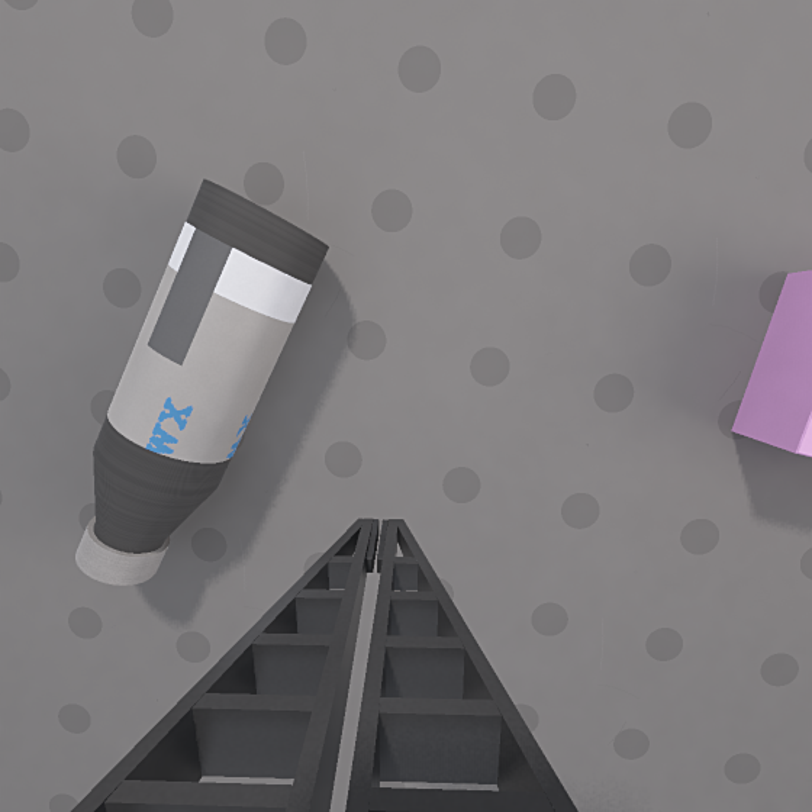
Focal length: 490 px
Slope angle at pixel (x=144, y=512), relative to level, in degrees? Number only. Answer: 31
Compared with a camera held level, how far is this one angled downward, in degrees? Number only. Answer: 80
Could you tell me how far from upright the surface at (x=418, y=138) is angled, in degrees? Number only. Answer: 90
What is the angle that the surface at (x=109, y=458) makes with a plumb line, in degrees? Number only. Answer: 67
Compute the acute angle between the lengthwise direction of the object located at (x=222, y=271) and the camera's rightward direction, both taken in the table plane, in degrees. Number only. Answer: 63
